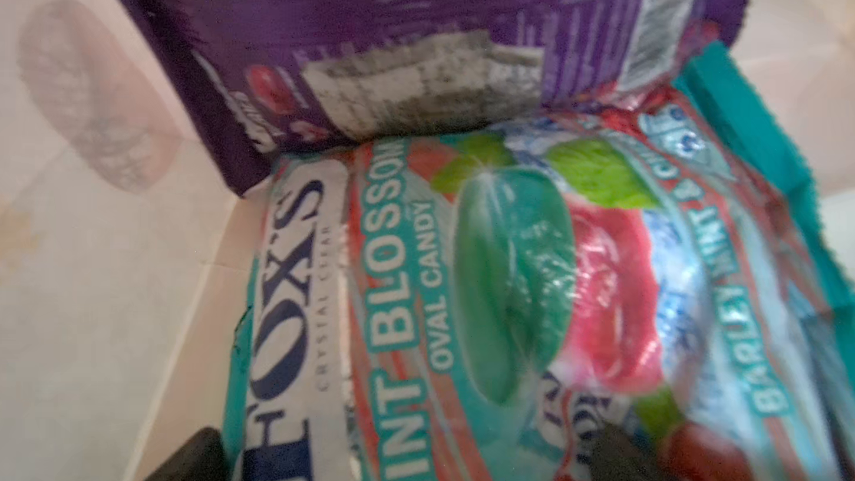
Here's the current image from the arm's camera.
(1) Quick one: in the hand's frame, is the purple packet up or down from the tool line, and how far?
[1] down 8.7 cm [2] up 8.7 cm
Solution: 2
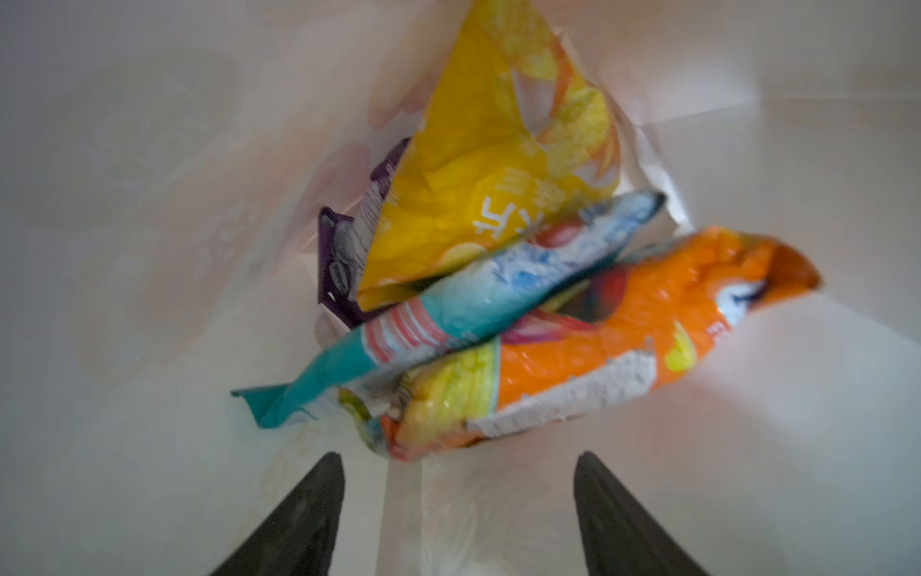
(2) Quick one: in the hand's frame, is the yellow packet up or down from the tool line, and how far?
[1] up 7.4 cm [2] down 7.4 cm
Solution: 1
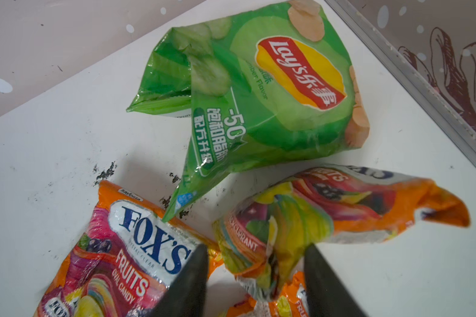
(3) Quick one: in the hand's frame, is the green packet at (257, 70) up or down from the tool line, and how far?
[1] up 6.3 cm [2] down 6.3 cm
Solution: 1
